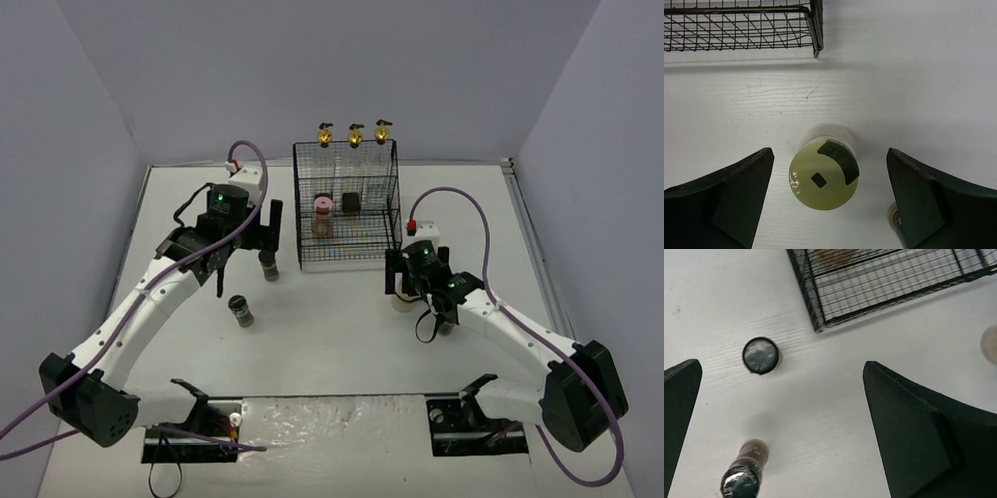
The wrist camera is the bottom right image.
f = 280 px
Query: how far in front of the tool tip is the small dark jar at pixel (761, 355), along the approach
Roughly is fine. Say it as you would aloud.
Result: Eighty-nine millimetres.
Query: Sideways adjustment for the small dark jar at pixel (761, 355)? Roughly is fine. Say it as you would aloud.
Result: Left: twenty-nine millimetres.
